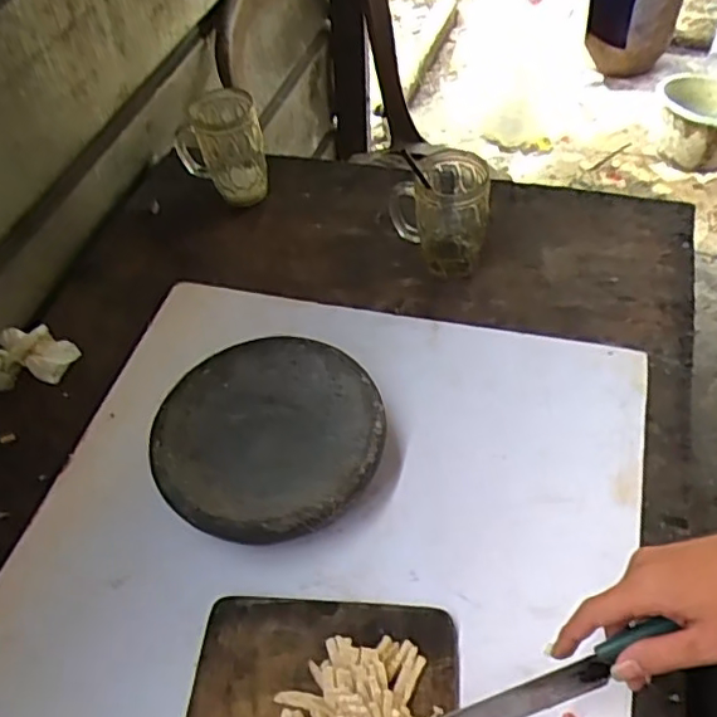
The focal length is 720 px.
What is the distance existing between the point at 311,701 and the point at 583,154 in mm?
1966

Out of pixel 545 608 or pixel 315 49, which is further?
pixel 315 49

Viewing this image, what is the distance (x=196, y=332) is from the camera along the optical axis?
0.78 m

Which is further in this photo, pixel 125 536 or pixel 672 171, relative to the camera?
pixel 672 171

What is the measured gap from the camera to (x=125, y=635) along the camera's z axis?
58.6cm

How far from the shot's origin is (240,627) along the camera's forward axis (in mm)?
559

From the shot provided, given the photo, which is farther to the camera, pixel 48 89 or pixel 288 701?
pixel 48 89

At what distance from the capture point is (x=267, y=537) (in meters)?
0.58

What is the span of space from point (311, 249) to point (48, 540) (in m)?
0.42

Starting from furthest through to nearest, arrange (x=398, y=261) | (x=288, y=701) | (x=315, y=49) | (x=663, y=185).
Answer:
(x=663, y=185) > (x=315, y=49) > (x=398, y=261) > (x=288, y=701)

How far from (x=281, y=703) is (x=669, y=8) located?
2589mm

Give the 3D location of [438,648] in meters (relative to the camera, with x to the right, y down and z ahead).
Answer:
(0.060, 0.217, 0.536)

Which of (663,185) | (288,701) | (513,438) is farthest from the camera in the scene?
(663,185)

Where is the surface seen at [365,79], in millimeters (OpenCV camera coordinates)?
(16, -626, 1613)

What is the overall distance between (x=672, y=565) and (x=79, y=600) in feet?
1.51

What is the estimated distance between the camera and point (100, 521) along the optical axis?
2.063 ft

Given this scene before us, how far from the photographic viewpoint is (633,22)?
226.8 cm

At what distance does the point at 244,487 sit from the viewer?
617mm

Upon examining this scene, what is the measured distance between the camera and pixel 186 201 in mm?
874

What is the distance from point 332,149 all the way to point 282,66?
0.31 m

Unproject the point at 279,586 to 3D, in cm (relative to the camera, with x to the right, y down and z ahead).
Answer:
(-6.5, 18.9, 59.3)

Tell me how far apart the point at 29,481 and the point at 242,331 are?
257 millimetres

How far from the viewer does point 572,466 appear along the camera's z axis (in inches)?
25.30
